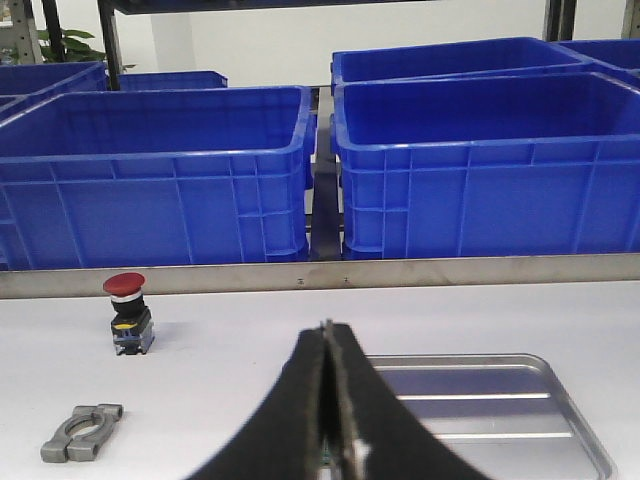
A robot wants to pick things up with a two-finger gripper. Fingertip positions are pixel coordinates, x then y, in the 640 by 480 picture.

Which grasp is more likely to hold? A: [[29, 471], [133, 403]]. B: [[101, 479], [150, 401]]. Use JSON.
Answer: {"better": "A", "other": "misses"}

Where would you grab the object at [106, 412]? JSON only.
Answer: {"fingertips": [[44, 436], [125, 434]]}

